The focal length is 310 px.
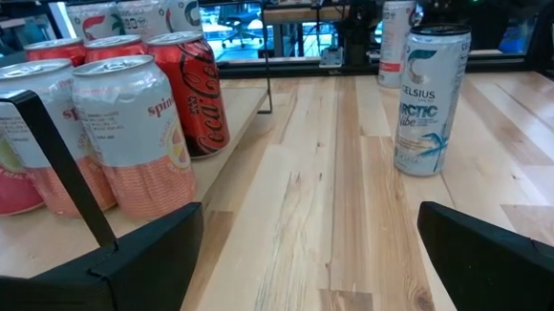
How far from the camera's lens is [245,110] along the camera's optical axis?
464 millimetres

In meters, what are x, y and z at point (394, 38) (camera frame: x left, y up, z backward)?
(-0.225, 0.224, -0.592)

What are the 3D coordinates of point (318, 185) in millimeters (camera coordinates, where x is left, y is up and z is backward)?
(-50, -37, -373)

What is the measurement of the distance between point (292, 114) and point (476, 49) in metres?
0.362

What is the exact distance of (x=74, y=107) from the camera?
230 millimetres

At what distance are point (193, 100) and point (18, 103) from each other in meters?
0.179

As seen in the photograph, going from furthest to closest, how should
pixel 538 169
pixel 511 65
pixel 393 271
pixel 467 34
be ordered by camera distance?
1. pixel 511 65
2. pixel 538 169
3. pixel 467 34
4. pixel 393 271

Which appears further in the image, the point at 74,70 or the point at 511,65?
the point at 511,65

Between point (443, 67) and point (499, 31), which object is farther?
point (499, 31)

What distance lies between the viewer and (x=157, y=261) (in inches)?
2.95

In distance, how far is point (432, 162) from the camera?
1.169ft

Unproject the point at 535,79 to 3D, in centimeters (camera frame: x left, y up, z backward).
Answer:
(-53.0, 15.6, -62.2)

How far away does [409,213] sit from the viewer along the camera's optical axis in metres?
0.320

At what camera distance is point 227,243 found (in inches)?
11.99

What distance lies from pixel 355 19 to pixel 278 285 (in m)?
0.581

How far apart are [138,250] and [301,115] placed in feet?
1.618

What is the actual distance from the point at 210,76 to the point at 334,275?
0.225 m

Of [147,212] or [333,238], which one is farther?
[333,238]

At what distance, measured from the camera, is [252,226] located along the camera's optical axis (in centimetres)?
32.3

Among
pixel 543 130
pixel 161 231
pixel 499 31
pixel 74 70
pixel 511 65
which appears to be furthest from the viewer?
pixel 511 65

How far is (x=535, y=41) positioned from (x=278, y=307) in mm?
766

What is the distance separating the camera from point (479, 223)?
8.4 cm

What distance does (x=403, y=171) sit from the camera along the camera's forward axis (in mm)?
377
